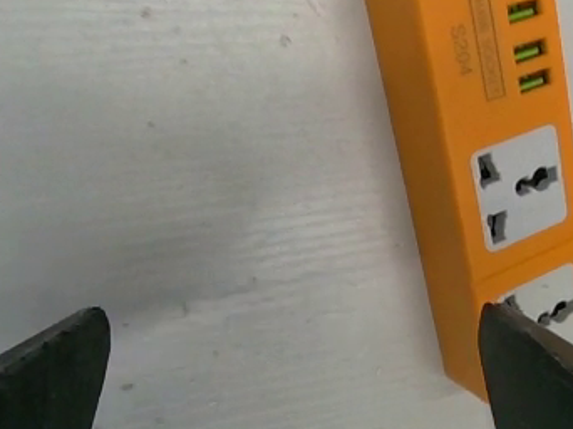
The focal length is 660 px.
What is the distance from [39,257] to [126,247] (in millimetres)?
24

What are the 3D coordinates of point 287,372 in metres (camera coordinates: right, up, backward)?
(0.001, -0.054, -0.222)

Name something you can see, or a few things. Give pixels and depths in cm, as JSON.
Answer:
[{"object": "strip", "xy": [485, 136], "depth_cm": 19.4}]

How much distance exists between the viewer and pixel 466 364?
22.9 centimetres

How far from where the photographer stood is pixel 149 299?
0.201 meters

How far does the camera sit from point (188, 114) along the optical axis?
19.4 centimetres

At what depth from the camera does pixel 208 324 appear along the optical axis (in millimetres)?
209

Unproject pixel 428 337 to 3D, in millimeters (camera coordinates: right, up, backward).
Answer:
(53, -46, -240)

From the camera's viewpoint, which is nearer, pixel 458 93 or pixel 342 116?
pixel 458 93

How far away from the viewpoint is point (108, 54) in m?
0.183

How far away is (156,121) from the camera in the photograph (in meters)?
0.191

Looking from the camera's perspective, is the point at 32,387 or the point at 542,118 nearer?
the point at 32,387

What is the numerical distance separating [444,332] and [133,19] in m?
0.148

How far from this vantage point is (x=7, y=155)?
17.9cm

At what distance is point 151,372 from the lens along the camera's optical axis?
205 mm

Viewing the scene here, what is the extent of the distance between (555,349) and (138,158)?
12.6 cm

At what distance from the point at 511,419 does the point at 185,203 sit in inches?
4.47

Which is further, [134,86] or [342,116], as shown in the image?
[342,116]
